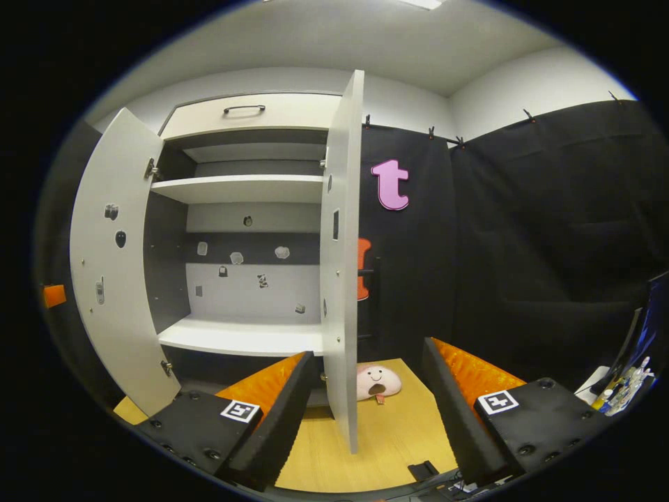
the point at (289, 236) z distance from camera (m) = 0.759
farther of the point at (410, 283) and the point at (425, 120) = point at (425, 120)
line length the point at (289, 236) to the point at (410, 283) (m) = 0.599
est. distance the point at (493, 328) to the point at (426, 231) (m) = 0.657
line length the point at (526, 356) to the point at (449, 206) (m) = 0.962
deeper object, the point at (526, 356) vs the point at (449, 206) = point at (449, 206)
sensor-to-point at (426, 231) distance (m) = 0.998
